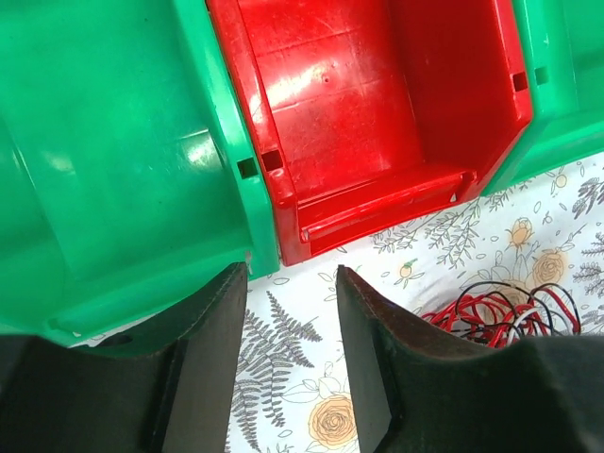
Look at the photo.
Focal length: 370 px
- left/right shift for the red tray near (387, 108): right by 2.2 inches
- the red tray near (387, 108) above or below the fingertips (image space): above
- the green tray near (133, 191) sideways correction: left by 3.5 inches
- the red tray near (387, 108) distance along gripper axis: 4.7 inches
